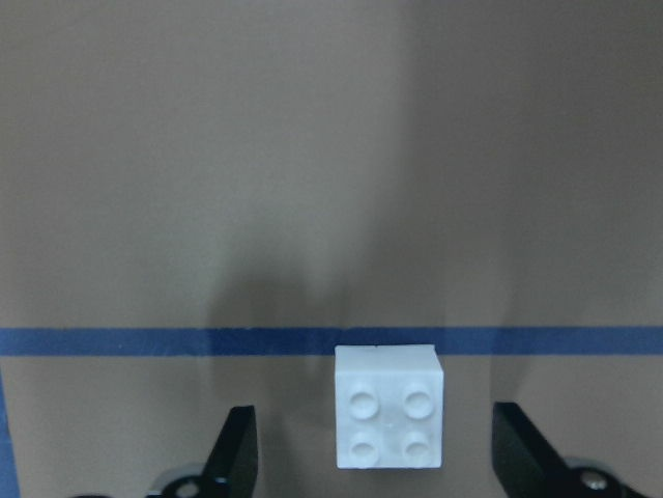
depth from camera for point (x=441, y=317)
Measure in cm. 15.7 cm
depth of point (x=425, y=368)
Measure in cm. 14.1 cm
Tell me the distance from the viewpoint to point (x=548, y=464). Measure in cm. 11.4 cm
